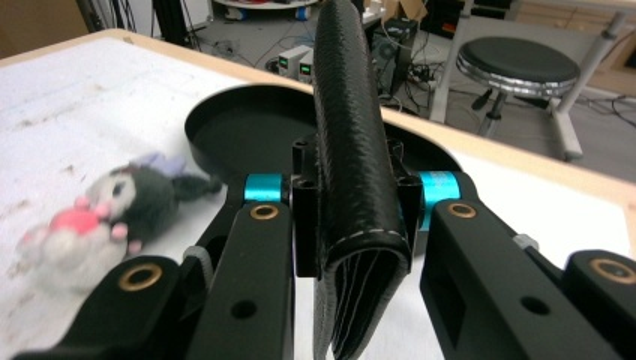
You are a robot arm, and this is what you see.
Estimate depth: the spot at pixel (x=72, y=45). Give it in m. 0.569 m
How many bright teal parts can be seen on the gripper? Two teal parts
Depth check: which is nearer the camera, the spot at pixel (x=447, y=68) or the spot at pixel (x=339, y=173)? the spot at pixel (x=339, y=173)
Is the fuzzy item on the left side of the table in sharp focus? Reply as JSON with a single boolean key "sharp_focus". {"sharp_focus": false}
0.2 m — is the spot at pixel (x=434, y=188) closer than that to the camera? yep
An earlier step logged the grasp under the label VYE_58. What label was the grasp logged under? VYE_58
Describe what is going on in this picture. A black gripper is holding up a black, textured leather item with stitching, which looks like a wallet, above a white table. A round black pan or tray sits behind it, and a grey, white and pink plush toy lies to the left. Beyond the table are a round stool, cables and some equipment on the floor.
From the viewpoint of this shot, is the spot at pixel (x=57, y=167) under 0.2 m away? nope
